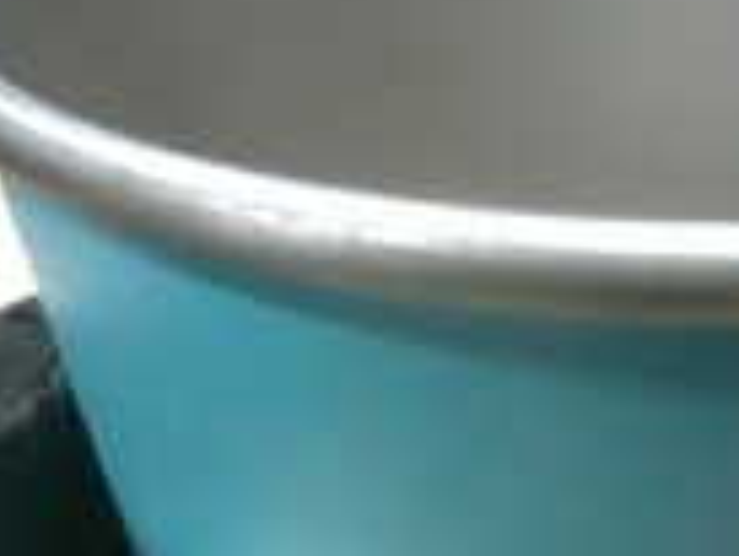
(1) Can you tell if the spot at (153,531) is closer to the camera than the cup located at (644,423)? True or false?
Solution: false
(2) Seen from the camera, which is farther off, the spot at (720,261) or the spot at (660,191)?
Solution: the spot at (660,191)
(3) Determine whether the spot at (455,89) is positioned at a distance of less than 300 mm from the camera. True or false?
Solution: true
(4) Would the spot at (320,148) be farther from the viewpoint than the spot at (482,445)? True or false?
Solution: true
